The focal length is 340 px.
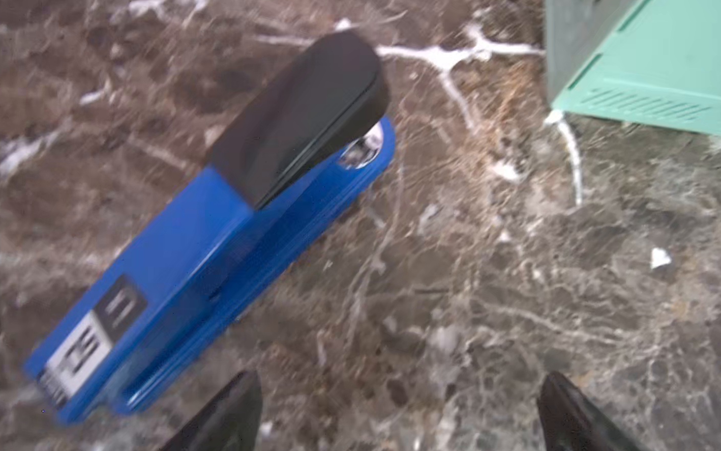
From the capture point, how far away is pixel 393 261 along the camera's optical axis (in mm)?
154

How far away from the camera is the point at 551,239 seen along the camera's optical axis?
0.506ft

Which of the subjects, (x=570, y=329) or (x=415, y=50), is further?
(x=415, y=50)

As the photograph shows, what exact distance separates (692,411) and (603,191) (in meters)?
0.095

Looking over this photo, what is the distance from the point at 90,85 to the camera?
0.177 meters

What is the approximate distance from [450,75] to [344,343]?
0.135 metres

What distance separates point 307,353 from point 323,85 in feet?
0.325

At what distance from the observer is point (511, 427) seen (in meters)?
0.139

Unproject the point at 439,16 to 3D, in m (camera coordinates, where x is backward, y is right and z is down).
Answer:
(-0.182, 0.045, -0.112)

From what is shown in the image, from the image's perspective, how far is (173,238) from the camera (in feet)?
0.363

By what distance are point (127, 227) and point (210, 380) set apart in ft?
0.236

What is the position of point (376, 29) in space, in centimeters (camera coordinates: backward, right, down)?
(-18.1, 0.9, -10.1)

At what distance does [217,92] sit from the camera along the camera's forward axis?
0.175 m

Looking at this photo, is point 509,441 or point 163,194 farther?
point 163,194

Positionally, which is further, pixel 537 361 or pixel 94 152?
pixel 94 152

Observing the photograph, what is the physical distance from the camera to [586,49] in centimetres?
13.4

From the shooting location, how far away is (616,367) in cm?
14.2

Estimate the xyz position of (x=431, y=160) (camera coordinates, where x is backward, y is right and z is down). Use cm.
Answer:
(-16.4, 3.6, -3.0)

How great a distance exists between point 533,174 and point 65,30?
24.7 centimetres

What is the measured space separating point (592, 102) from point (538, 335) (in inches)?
4.31

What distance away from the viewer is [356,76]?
0.106 m
